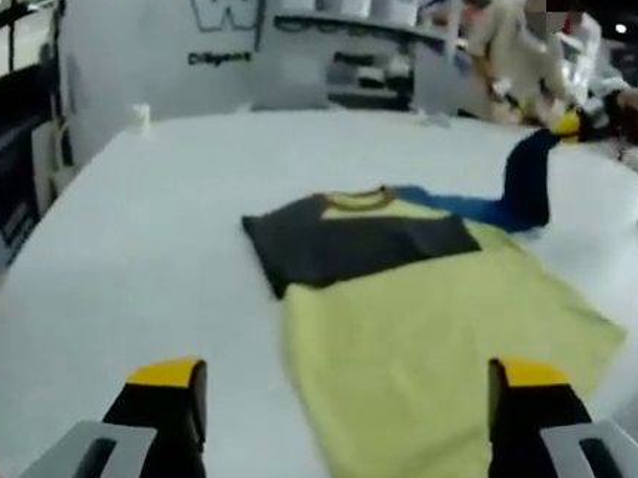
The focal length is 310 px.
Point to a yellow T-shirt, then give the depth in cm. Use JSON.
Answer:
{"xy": [434, 364], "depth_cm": 25.3}

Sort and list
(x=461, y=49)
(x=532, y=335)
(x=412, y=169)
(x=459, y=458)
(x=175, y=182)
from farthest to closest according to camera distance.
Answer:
(x=461, y=49) > (x=412, y=169) > (x=175, y=182) > (x=532, y=335) > (x=459, y=458)

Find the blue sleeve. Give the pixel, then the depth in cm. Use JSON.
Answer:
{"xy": [517, 187], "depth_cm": 43.9}

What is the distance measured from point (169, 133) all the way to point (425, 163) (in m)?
0.72

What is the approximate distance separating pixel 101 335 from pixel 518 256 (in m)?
0.54

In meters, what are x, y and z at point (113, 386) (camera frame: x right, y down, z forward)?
(-0.182, 0.130, 0.209)

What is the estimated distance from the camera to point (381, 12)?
1.97 m

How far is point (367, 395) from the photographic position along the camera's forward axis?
229mm

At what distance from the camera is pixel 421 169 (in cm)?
65.8

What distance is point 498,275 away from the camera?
1.167ft

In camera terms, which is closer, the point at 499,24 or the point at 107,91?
the point at 499,24

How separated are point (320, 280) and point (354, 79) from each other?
260.2 centimetres

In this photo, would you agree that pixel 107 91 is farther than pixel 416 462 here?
Yes

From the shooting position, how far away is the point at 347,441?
0.642ft

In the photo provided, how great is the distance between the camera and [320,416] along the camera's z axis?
0.21m

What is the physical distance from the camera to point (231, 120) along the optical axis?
3.115ft

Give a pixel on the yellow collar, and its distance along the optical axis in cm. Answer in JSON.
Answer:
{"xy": [357, 202], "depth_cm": 49.2}

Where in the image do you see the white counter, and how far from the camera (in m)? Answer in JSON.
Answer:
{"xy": [132, 261], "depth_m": 0.350}

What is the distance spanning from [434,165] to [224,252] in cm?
53.5

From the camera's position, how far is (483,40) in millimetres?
1208

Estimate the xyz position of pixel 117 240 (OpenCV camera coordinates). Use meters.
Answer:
(-0.289, 0.005, 0.384)
